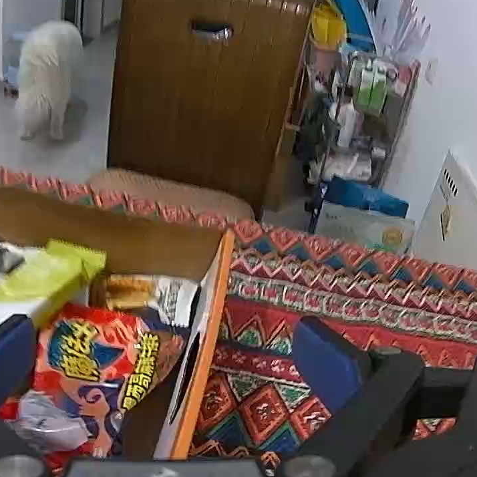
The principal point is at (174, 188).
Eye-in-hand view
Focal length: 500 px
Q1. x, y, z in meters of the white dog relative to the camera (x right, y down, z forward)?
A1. [-0.493, -0.640, 1.987]

